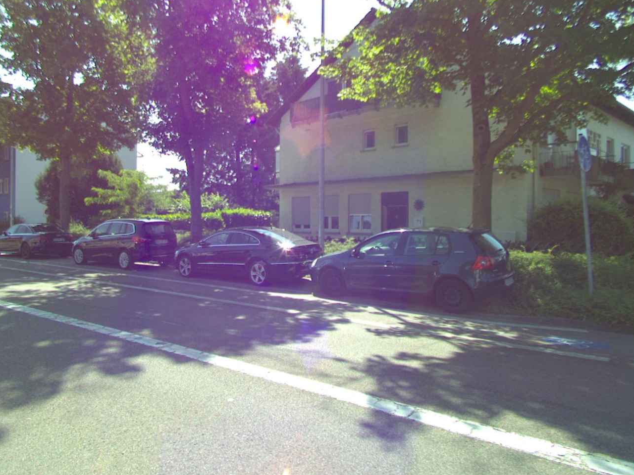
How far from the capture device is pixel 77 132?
77.1 feet

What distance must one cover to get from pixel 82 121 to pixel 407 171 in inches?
622

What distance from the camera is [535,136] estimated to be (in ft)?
41.3

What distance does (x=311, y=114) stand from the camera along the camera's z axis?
72.9 ft

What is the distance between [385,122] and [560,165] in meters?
6.71

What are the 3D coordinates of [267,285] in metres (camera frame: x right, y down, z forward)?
(-1.22, 1.13, 11.98)

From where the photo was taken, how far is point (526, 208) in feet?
58.0

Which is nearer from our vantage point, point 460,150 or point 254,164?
point 460,150

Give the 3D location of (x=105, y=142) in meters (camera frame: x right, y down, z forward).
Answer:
(-10.34, -4.50, 22.94)

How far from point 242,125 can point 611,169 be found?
47.4ft

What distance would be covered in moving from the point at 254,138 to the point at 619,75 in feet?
98.5

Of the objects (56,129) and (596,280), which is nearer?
(596,280)

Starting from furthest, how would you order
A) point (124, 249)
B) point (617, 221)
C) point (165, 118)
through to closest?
1. point (165, 118)
2. point (124, 249)
3. point (617, 221)

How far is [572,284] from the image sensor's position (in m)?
9.95

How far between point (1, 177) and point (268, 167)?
73.2 feet

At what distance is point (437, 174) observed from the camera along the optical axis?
18.4 m

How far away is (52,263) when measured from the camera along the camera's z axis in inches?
691

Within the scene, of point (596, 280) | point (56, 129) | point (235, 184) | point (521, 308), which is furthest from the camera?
point (235, 184)

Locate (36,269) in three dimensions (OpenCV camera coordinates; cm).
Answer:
(-918, 105, 1522)

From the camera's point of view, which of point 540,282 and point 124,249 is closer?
point 540,282

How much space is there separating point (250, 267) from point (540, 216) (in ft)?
27.8

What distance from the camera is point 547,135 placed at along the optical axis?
12435 millimetres

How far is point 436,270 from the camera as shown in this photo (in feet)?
30.8
